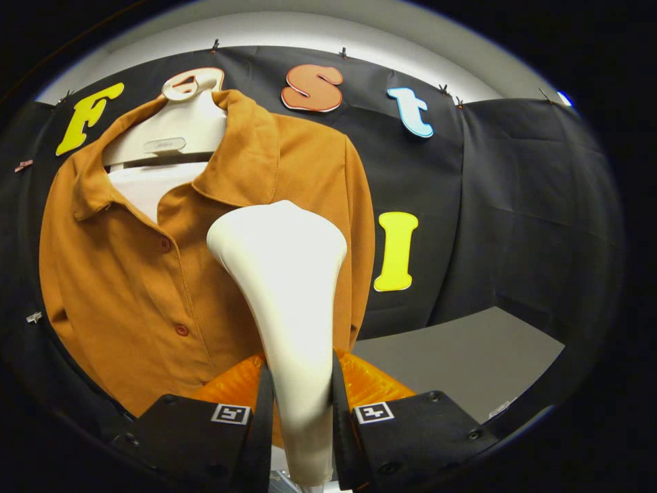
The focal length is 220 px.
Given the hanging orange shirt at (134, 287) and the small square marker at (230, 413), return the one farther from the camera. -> hanging orange shirt
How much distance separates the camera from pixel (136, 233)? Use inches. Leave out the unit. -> 5.8
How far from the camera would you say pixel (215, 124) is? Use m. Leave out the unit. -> 0.169
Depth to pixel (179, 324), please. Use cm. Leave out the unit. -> 16.5
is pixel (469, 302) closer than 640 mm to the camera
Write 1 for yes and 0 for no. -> 0
